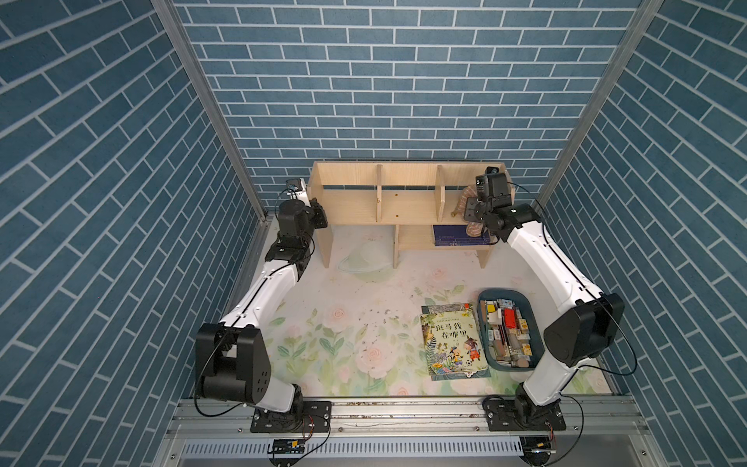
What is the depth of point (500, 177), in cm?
62.7
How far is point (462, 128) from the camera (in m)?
0.973
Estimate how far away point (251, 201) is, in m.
1.183
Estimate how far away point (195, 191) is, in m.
0.835
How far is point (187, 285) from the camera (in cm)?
80.5
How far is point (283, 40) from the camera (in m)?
0.774
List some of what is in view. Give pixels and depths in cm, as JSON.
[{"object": "teal storage tray", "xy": [512, 337], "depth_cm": 86.6}, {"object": "illustrated children's picture book", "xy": [455, 351], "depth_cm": 85.0}, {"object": "red item in tray", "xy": [509, 318], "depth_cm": 90.3}]
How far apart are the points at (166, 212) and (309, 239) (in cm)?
37.8
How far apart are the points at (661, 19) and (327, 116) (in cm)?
91.4
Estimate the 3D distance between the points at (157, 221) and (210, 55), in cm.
48.9
